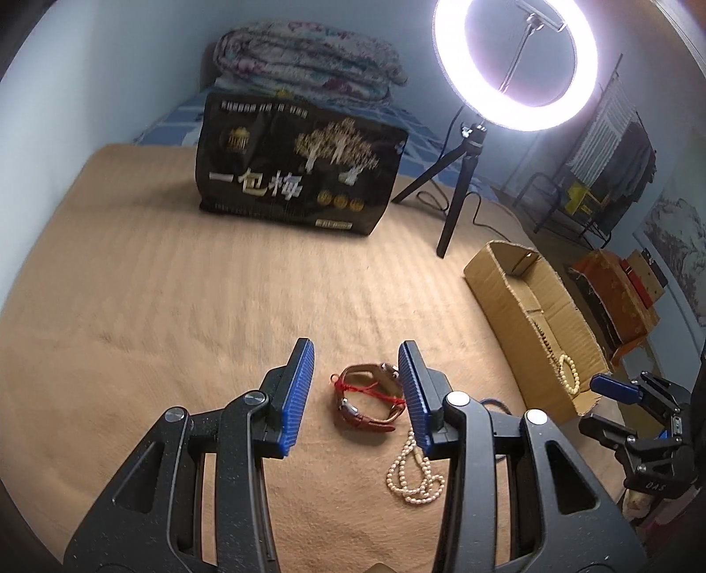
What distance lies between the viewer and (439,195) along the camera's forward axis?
1.763ft

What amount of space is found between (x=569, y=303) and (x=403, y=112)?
4.275 ft

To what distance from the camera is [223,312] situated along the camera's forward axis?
0.221 metres

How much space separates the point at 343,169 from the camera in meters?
0.294

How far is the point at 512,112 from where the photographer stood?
27.4 cm

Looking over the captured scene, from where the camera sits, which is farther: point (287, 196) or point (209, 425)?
point (287, 196)

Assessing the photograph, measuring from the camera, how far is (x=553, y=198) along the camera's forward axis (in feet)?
5.010

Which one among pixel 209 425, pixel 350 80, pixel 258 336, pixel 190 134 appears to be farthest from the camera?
pixel 350 80

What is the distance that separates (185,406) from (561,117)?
55.0 cm

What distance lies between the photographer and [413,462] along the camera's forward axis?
18.3 centimetres

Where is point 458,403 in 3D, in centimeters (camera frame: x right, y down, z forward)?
(3.2, 3.8, 7.3)

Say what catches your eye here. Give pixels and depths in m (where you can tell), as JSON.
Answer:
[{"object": "cardboard box", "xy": [512, 291]}, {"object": "black printed bag", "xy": [300, 181], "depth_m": 0.295}, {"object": "tripod", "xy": [514, 62]}, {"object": "white pearl necklace", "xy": [415, 474]}]

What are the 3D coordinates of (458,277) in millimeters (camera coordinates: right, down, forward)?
(149, -2, 370)

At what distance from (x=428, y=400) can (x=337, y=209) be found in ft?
0.901

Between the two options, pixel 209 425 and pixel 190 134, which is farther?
pixel 190 134

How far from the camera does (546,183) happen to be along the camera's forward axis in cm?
164.0

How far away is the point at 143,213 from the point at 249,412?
320 millimetres

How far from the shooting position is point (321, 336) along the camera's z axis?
0.240 meters
